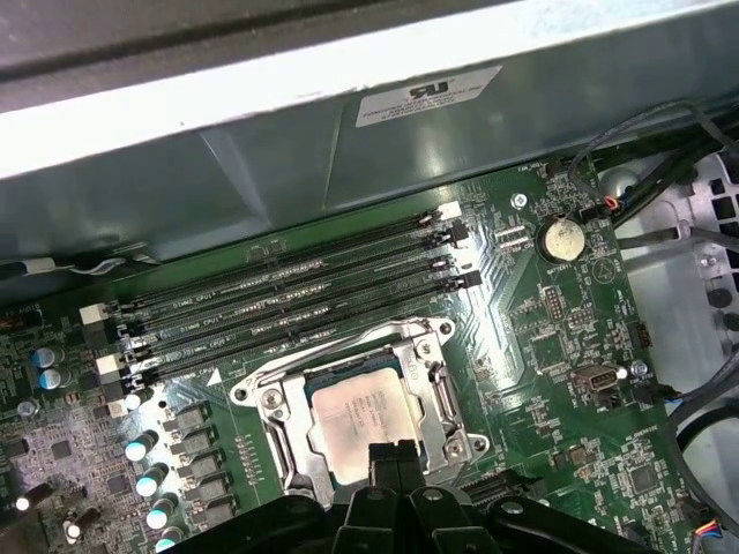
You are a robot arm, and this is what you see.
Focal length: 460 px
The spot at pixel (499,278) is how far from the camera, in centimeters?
21.3 centimeters or so.
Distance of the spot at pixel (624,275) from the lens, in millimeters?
Around 222 millimeters.
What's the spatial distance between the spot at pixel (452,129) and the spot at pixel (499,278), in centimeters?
My estimate is 10.2 centimeters.
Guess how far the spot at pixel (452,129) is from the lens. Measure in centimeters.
12.7 centimeters or so.
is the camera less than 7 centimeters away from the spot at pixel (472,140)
nope
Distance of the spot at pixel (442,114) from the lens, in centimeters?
11.1 centimeters.
